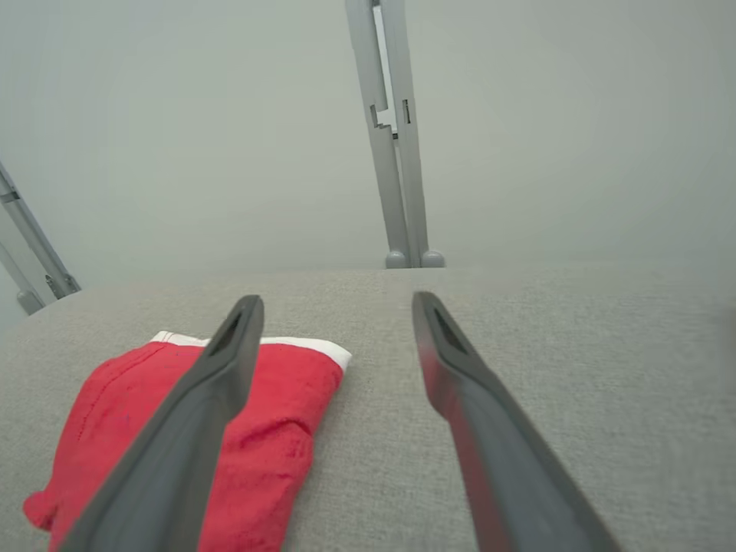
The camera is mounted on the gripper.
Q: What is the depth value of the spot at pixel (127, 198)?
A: 830 millimeters.
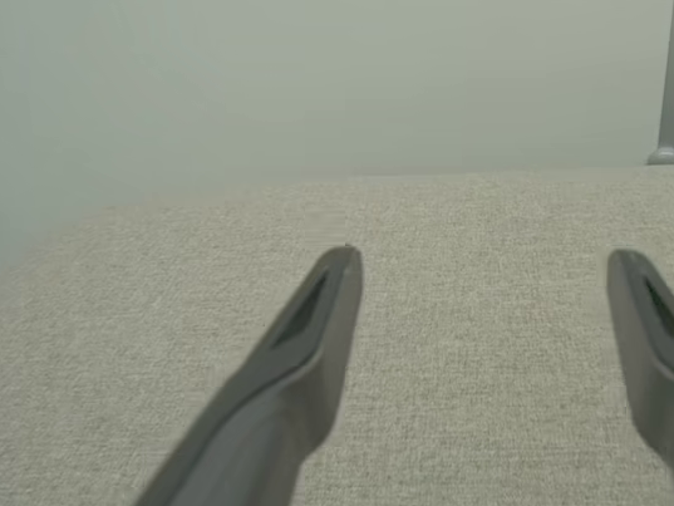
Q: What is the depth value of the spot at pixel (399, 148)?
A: 734 millimeters.
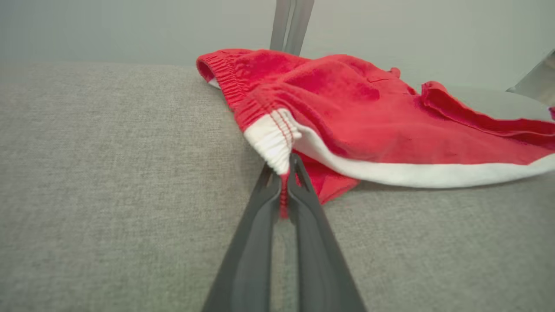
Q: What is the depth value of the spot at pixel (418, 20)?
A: 510 millimeters.
